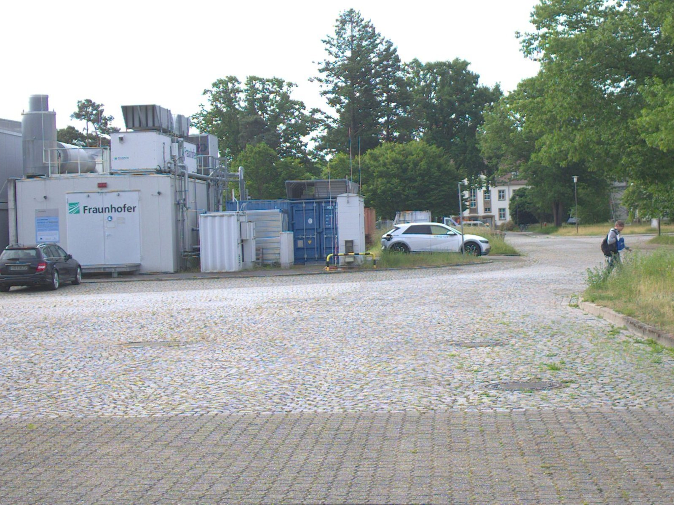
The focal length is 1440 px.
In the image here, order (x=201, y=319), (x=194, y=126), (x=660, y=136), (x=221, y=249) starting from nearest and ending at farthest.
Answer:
(x=201, y=319), (x=221, y=249), (x=194, y=126), (x=660, y=136)

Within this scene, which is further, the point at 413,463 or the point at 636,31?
the point at 636,31

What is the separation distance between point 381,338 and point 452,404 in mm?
7926

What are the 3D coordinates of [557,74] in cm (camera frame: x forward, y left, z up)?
(7466, -1141, 916)

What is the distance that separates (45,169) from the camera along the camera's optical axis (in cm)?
5149

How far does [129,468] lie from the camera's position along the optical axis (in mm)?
9181

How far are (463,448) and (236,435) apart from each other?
1747 millimetres

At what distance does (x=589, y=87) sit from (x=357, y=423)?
60.8 meters

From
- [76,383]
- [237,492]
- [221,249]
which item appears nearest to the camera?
[237,492]

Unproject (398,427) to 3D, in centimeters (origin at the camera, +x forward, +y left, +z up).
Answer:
(1064, -45, -128)

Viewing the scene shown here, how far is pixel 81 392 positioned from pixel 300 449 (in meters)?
4.48

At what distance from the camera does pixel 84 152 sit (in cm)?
5415

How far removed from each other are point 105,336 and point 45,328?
2.50 metres

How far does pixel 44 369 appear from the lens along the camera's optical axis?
16.0 meters

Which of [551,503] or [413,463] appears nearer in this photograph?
[551,503]

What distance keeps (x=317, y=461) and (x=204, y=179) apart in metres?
46.4

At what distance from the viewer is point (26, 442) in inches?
411

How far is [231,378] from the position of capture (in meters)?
14.8

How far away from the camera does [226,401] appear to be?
1253 cm

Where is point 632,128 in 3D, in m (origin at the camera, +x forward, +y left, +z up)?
(69.51, -14.24, 5.96)

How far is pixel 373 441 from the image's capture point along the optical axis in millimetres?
10046

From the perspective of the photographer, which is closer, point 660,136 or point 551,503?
point 551,503

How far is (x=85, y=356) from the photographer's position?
17.6m
